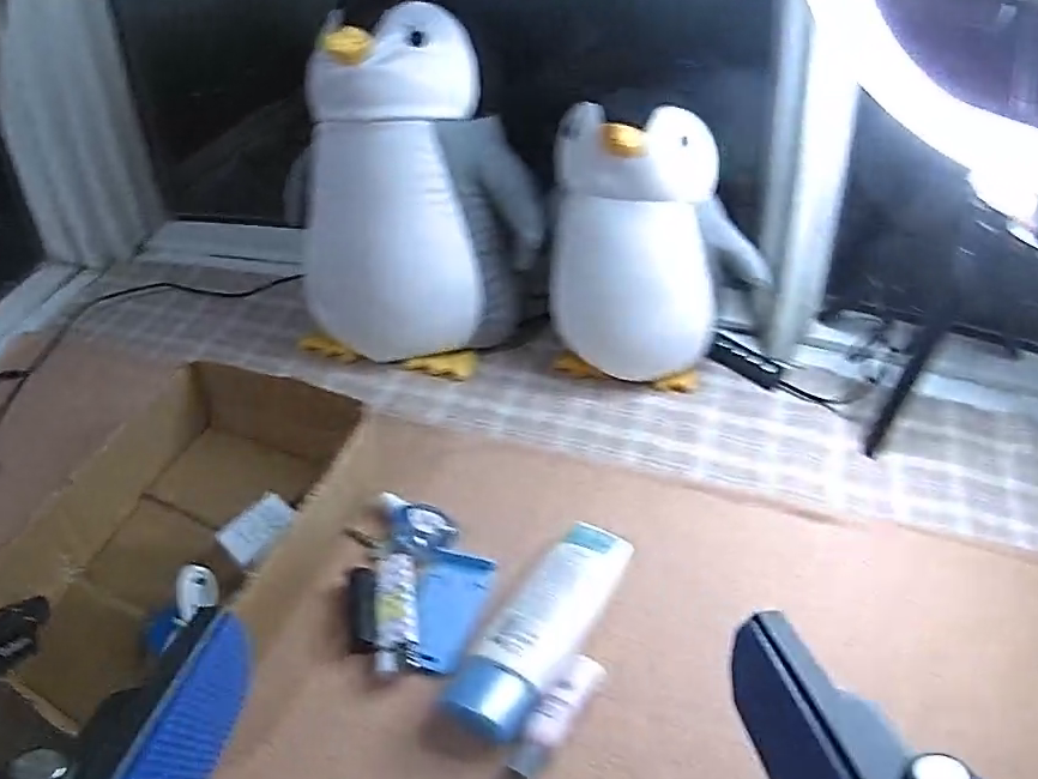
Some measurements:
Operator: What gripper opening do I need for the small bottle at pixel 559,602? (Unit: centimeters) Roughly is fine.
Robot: 4 cm
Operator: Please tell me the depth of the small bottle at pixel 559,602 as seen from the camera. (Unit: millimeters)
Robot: 387 mm
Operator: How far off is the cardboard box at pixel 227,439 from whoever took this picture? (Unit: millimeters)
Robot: 532 mm
